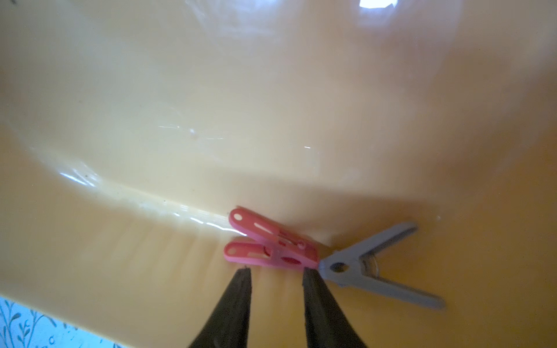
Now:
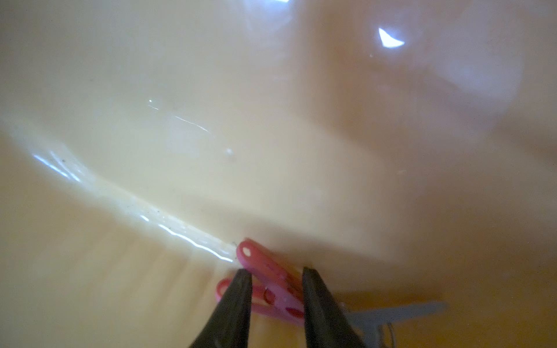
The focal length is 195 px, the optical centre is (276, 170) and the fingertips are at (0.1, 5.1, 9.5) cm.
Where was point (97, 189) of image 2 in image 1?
[116, 193]
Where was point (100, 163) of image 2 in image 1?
[107, 169]
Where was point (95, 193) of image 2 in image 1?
[115, 197]
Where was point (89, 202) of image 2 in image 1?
[112, 205]
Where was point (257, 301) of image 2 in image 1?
[258, 255]
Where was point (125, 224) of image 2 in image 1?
[142, 216]
